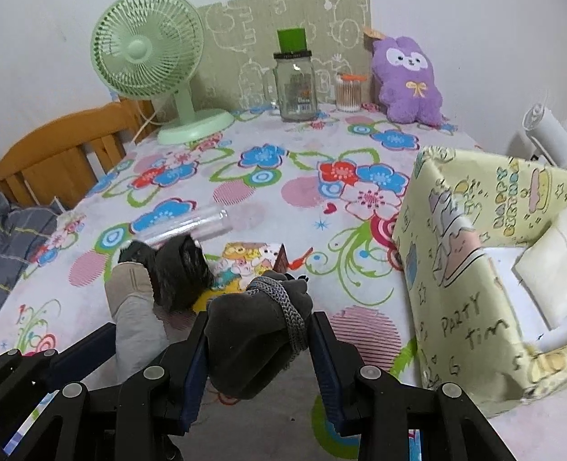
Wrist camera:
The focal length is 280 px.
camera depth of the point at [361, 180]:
0.325m.
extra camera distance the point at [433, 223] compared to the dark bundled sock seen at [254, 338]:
0.040m.
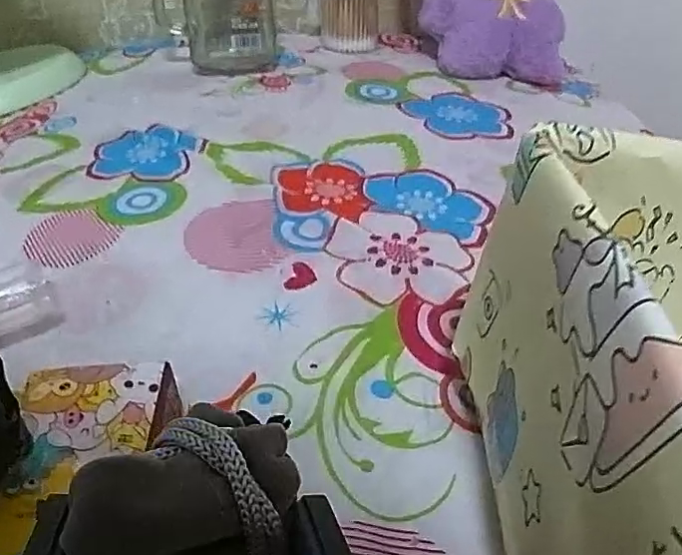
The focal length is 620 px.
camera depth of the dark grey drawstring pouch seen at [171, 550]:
0.093m.
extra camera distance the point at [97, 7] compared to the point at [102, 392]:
0.394m.
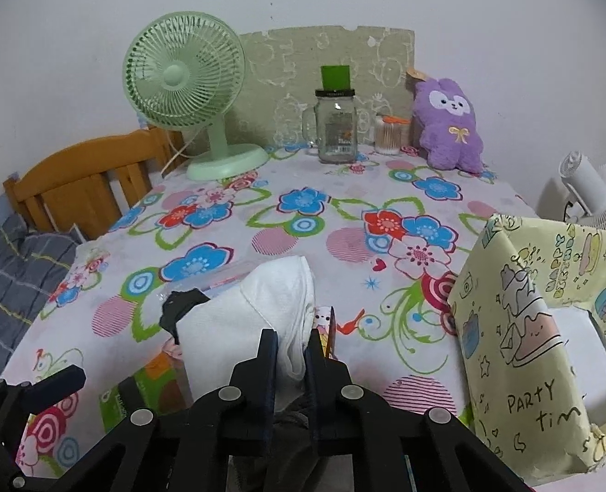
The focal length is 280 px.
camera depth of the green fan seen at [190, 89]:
0.364m.
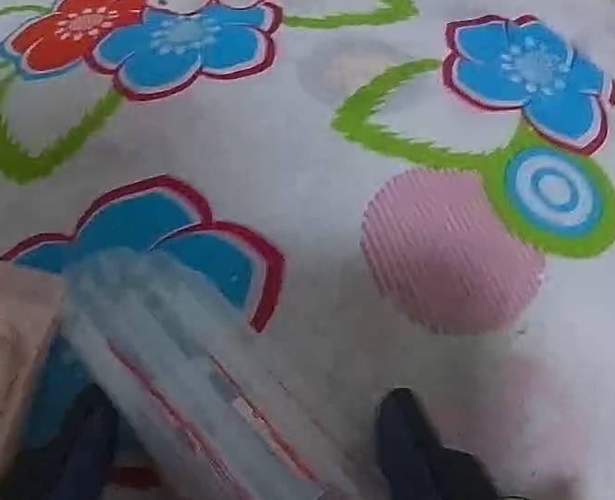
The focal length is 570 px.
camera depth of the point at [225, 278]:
0.146m.
